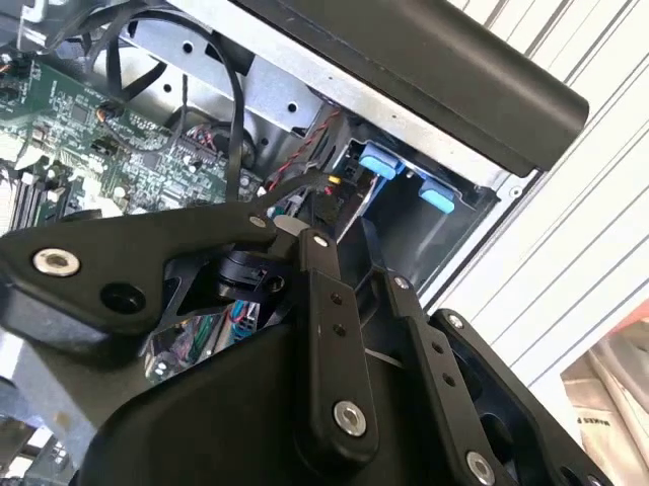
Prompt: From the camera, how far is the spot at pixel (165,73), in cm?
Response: ~29.5 cm

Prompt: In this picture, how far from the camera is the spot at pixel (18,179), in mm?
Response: ~303 mm

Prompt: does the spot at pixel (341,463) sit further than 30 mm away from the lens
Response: yes

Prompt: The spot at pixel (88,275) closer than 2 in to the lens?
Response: no

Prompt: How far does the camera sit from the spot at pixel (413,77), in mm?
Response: ~145 mm

